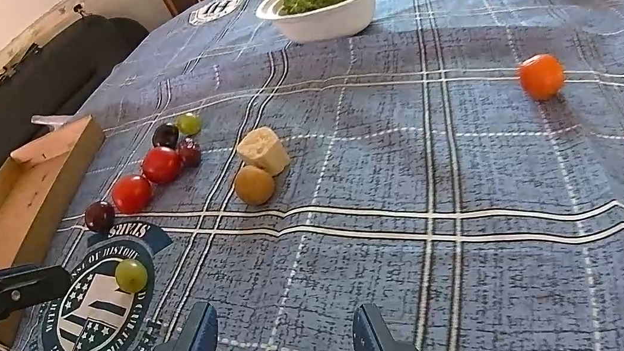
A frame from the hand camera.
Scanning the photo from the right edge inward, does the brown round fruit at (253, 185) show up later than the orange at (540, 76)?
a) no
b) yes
b
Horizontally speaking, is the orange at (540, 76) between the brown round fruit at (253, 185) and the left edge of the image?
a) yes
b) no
b
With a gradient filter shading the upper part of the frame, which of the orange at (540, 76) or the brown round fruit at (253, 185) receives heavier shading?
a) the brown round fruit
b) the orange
b
